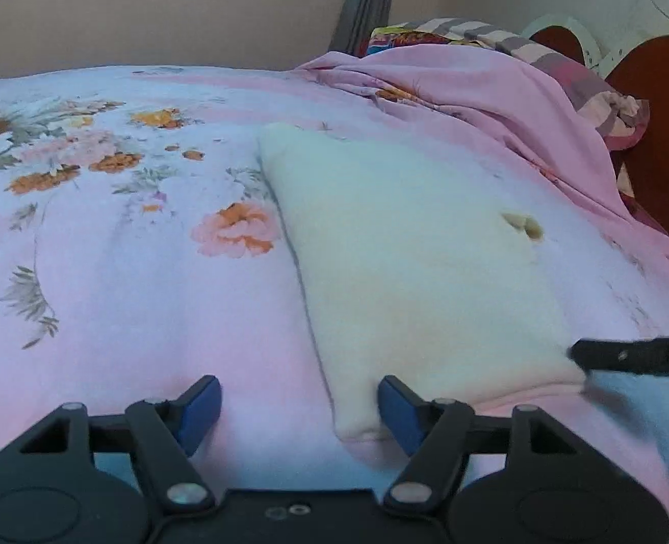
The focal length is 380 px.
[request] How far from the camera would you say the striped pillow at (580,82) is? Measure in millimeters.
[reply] Approximately 612 mm.
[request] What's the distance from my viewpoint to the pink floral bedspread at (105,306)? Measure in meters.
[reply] Approximately 0.148 m.
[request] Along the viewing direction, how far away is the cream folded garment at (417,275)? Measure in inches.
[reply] Approximately 7.6 in.
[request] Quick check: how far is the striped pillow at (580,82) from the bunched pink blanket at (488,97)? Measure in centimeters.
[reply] Approximately 27.4 cm.
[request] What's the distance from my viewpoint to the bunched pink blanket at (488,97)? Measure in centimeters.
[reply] Approximately 59.3 cm.
